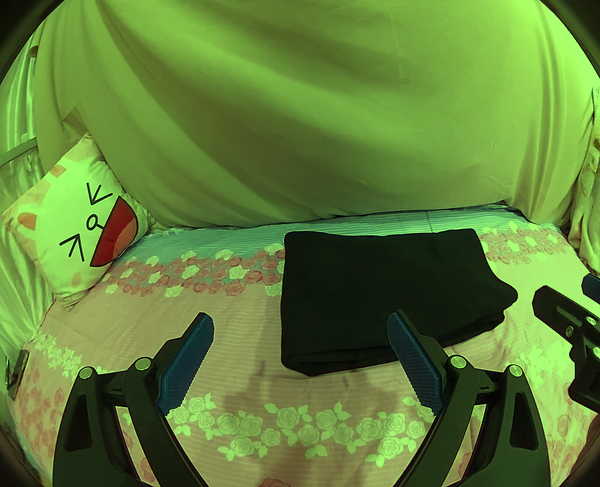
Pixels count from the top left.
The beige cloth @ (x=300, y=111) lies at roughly 29 cm from the camera.
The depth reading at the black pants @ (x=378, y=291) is 27 cm.
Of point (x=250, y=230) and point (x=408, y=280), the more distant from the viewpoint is point (x=250, y=230).
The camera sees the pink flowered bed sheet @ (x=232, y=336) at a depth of 28 cm.
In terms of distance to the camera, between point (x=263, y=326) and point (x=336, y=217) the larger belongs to point (x=336, y=217).
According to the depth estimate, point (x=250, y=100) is 28 cm from the camera.
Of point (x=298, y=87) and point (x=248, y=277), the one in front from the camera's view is point (x=298, y=87).
